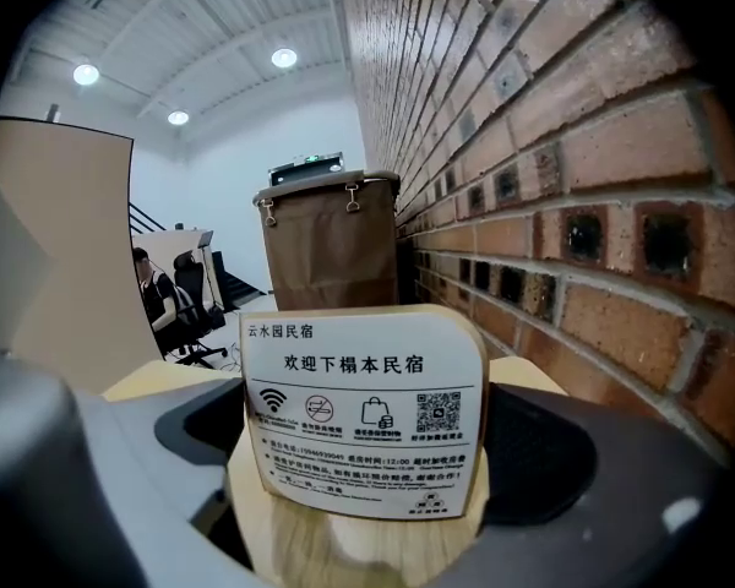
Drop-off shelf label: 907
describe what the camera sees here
A wide-angle gripper view of a white sign with Chinese text and a QR code, with a brown fabric bin behind it, a brick wall on the right and a seated person on the left.
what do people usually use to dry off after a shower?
a towel
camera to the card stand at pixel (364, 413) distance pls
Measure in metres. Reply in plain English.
Looks like 0.067 m.
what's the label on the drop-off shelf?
907
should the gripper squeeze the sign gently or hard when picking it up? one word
Gently
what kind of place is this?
It's an indoor room with white walls and ceiling lights.
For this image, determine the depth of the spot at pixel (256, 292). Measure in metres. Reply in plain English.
Roughly 4.343 m.
